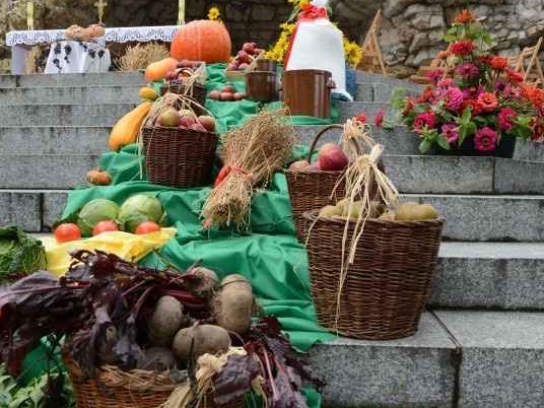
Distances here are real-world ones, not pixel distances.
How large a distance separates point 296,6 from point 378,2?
1015cm

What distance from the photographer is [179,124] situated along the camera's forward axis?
10.1 ft

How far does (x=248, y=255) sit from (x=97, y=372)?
1.04 metres

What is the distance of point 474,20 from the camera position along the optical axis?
381 centimetres

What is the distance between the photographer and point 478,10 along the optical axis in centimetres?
1361

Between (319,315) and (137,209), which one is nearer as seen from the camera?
(319,315)

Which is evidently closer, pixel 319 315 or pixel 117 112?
pixel 319 315

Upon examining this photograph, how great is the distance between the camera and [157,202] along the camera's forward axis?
288 centimetres

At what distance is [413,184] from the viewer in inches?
132

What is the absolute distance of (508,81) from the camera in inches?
145

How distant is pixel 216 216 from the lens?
2.69 meters

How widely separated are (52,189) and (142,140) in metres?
0.87

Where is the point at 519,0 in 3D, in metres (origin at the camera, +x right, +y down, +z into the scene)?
(5.89, -4.85, 13.32)

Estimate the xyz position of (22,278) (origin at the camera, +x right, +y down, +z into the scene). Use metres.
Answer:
(-0.73, 0.22, 1.63)

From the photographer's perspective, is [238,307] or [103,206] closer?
[238,307]

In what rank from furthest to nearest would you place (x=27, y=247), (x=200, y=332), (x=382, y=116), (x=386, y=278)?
(x=382, y=116)
(x=27, y=247)
(x=386, y=278)
(x=200, y=332)

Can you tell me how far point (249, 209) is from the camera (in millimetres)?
2781

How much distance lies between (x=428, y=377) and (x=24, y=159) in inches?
112

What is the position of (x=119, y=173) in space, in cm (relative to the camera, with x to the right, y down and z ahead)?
(-93, -19, 340)

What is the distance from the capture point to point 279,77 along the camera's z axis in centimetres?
442

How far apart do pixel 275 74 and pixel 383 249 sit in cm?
270

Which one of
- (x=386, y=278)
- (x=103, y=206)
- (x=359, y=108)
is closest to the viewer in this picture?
(x=386, y=278)

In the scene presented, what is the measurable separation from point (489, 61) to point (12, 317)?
3.16m
